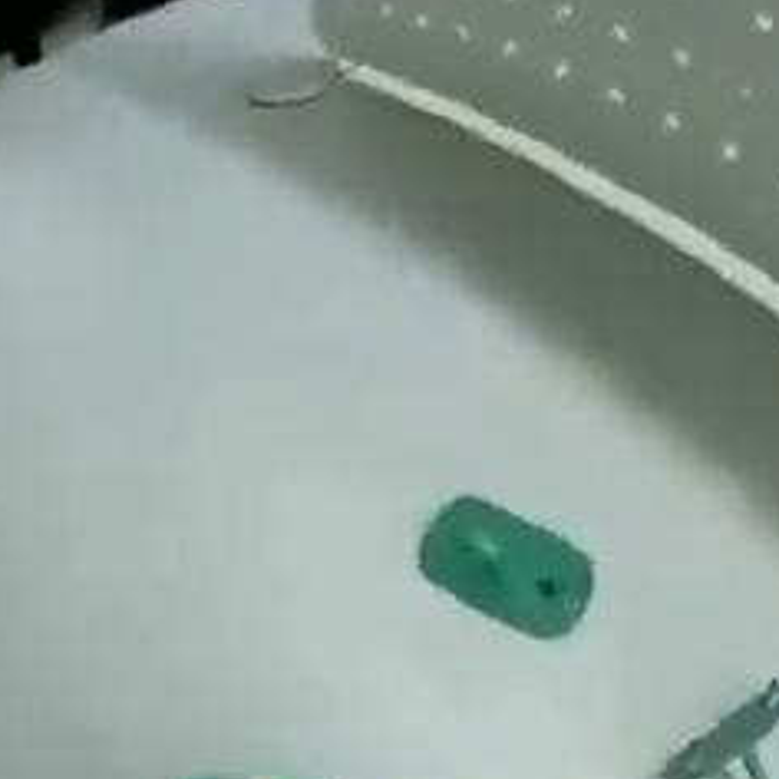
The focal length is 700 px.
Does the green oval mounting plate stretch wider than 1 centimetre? Yes
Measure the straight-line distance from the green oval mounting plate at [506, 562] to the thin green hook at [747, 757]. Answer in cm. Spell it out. Eight centimetres
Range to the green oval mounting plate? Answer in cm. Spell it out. Seventeen centimetres
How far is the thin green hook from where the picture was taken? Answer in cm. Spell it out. Thirteen centimetres
